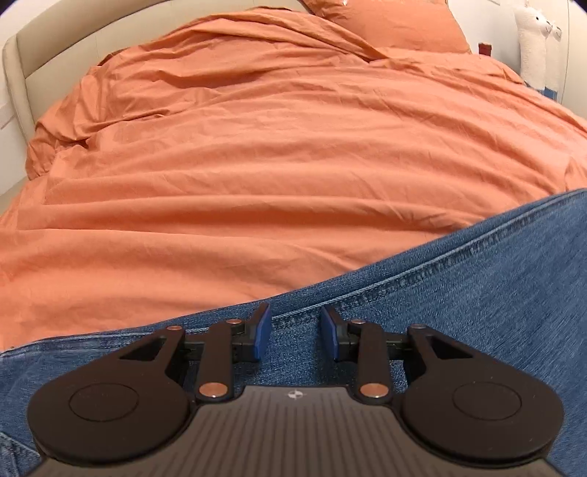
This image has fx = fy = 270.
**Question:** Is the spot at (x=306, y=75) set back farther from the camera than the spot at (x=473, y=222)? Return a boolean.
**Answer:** True

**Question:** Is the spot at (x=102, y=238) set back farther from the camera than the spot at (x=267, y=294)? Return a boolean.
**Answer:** True

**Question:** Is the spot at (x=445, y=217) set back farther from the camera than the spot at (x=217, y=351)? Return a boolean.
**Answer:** True

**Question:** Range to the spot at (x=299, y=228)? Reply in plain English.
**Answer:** The camera is 18.1 centimeters from the spot at (x=299, y=228).

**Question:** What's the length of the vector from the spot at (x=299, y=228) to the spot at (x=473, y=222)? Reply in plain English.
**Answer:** Looks like 12.6 centimeters.

